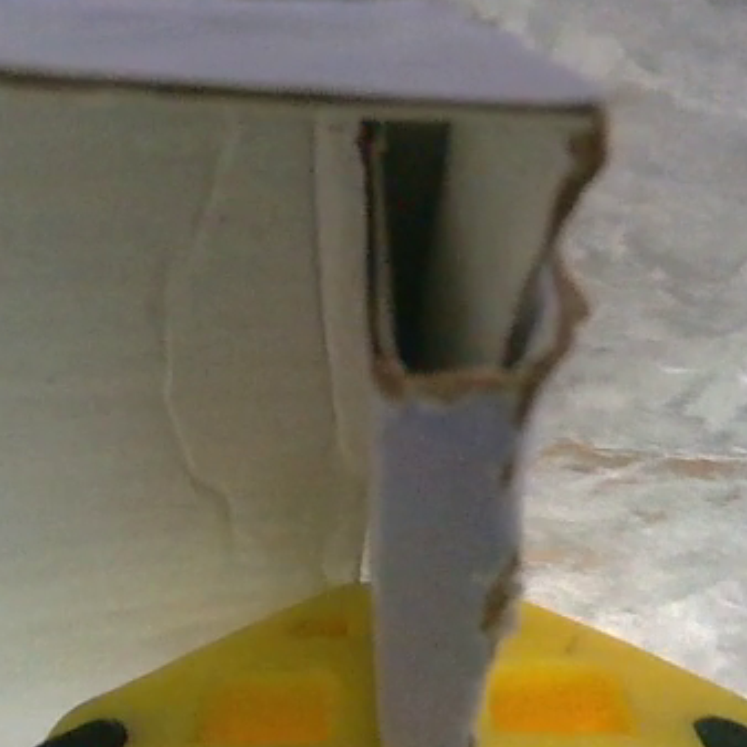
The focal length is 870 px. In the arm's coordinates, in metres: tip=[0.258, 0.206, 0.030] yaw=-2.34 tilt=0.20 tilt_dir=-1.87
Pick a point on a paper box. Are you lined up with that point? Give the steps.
Paper box: pixel (85, 292)
Spot straight below the gripper: (383, 531)
Offset right in the image ≈ -0.031 m
Offset up in the image ≈ 0.037 m
Image right, in the arm's axes = (cos(yaw), sin(yaw)) = (cos(-2.34), sin(-2.34)) = (-0.696, -0.718)
Image up, in the arm's axes = (-sin(yaw), cos(yaw)) = (0.718, -0.696)
Move = offset right · image right + offset up · image up = -0.031 · (-0.696, -0.718) + 0.037 · (0.718, -0.696) = (0.048, -0.003) m
New position = tip + move = (0.258, 0.206) + (0.048, -0.003) = (0.306, 0.203) m
Length of the move = √(0.048² + (-0.003)²) = 0.048 m
Lined up (within 0.02 m)? 0.048 ≥ 0.02, so no
